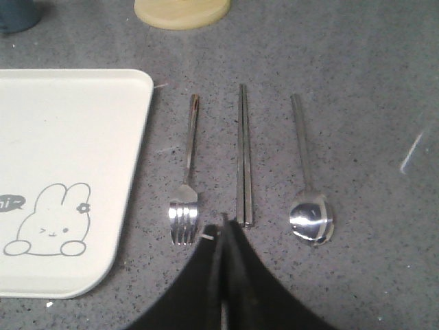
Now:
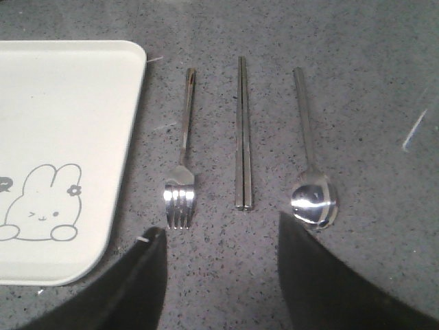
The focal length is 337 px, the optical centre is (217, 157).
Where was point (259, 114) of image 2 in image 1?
[259, 136]
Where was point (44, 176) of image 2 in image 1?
[55, 194]
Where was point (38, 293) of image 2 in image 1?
[46, 306]
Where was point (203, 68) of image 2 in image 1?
[206, 94]
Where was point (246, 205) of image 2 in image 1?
[247, 222]
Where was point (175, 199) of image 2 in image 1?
[179, 216]
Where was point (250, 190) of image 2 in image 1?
[251, 207]
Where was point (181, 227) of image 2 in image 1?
[185, 243]
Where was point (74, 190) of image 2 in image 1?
[83, 208]
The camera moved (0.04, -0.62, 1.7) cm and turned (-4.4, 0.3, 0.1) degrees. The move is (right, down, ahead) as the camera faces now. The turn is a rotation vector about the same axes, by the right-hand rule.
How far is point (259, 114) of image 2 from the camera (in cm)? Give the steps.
Match in image 1: (259, 136)
Lens distortion: small
With the camera's turn undone = (259, 136) rotated by (4.4, -0.3, -0.1) degrees = (257, 110)
Shift in y = 110 - 114 = -4 px, too small to triangulate
Depth by eye: about 33.2 cm
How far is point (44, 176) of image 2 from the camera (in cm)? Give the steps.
Match in image 1: (55, 194)
Lens distortion: small
With the camera's turn undone = (55, 194) rotated by (4.4, -0.3, -0.1) degrees = (54, 168)
Shift in x = 54 - 44 = 10 px
Pixels from centre = 54 - 217 = -163 px
Depth = (focal length * move right - pixels from centre * move ahead) / shift = (337 * 0.04 - (-163) * 1.7) / 10 = (13.48 - (-277.1)) / 10 = 290.58 / 10 = 29.1 cm
